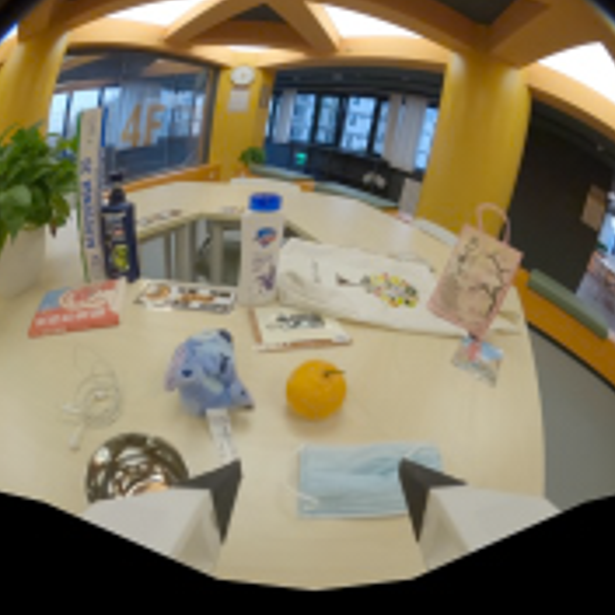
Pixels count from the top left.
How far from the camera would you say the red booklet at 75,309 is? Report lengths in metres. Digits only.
0.449
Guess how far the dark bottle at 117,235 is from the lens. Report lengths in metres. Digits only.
0.515
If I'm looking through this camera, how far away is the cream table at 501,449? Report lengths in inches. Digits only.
13.4
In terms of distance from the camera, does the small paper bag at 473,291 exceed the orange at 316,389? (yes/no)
Yes
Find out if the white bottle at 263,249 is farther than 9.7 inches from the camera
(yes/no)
Yes
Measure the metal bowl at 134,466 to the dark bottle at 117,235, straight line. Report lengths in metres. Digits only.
0.474
